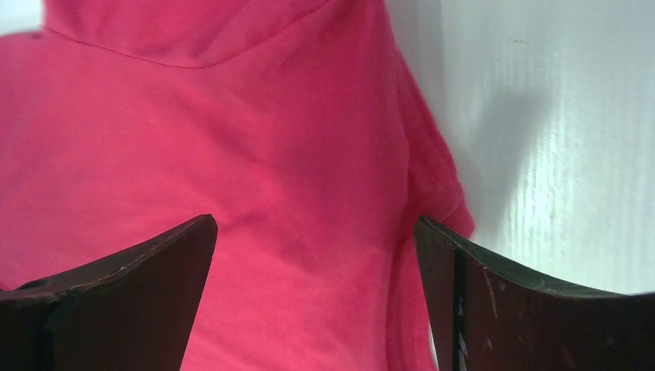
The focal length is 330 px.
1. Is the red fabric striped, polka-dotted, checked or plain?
Plain
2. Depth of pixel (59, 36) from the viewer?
7.5 inches
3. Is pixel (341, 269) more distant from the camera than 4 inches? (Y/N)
Y
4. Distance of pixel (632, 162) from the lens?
4.7 inches
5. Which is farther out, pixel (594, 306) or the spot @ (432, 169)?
The spot @ (432, 169)
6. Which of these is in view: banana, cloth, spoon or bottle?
Cloth
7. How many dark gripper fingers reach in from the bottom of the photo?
Two
